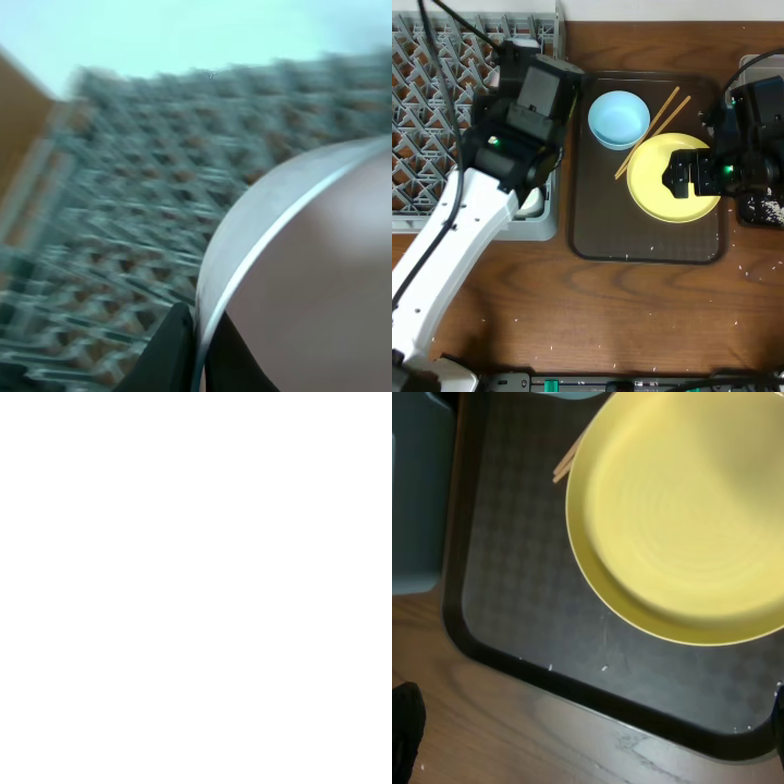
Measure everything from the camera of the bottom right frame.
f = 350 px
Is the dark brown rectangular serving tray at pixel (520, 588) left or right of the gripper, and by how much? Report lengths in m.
Left 0.063 metres
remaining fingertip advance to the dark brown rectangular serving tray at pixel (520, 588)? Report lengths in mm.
~203 millimetres
